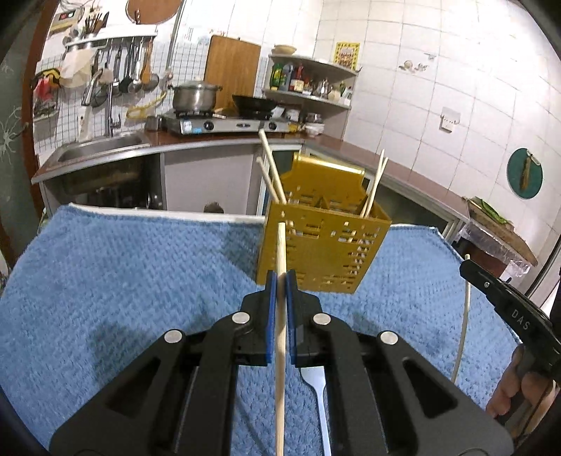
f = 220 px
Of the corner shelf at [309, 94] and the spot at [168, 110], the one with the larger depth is the corner shelf at [309, 94].
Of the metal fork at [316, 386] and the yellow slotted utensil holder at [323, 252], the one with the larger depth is the yellow slotted utensil holder.
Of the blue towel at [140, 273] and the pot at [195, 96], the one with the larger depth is the pot.
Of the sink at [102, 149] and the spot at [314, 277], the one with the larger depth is the sink at [102, 149].
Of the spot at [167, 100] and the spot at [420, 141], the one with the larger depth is the spot at [420, 141].
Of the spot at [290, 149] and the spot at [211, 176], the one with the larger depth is the spot at [290, 149].
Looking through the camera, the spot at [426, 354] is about 8.4 inches away.
